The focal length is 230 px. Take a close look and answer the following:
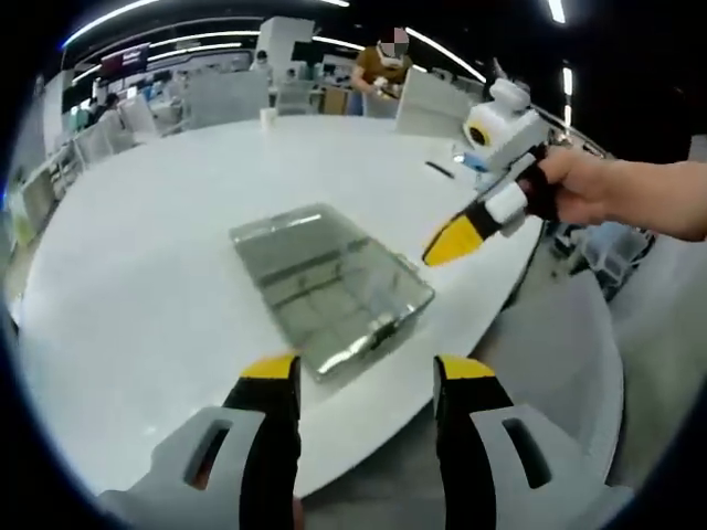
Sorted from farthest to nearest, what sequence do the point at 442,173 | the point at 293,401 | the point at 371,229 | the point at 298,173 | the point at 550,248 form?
the point at 550,248, the point at 442,173, the point at 298,173, the point at 371,229, the point at 293,401

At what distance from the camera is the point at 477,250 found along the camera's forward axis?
434 mm

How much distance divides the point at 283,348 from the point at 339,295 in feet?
0.321

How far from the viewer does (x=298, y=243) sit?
306 millimetres

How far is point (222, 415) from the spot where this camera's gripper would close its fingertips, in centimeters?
8.3

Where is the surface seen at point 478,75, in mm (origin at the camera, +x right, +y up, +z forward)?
(2548, 3990, 3519)

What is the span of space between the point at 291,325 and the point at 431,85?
4.436 feet

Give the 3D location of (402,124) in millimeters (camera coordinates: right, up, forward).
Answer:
(208, 697, 1080)

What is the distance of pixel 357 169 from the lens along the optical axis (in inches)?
23.27

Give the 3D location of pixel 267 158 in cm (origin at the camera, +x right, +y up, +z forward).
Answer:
(-25.4, 26.4, 55.3)

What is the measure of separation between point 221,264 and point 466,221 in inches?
11.71

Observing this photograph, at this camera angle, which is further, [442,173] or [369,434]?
[442,173]

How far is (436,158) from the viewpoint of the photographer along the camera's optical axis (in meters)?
0.872

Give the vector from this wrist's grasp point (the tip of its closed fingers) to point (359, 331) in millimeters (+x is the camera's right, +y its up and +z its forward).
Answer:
(-1, -34, 133)

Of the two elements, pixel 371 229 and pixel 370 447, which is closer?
pixel 370 447

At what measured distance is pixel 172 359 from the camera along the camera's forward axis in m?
0.171

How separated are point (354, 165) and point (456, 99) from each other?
118.9cm

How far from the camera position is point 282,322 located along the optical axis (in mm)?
243

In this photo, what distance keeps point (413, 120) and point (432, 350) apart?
1.227 meters

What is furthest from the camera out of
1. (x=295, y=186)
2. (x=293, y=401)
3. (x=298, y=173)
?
(x=298, y=173)

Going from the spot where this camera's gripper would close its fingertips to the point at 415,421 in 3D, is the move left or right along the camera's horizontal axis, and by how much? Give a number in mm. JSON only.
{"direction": "right", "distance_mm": 56}

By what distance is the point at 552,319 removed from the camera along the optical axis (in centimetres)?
20.4

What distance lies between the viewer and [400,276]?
11.33 inches

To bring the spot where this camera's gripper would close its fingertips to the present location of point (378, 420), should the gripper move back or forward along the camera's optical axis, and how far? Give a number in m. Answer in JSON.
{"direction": "forward", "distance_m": 0.062}

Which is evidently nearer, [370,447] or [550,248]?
[370,447]

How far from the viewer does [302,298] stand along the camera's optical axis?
0.895 feet

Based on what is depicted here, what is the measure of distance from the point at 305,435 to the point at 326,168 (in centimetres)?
55.5
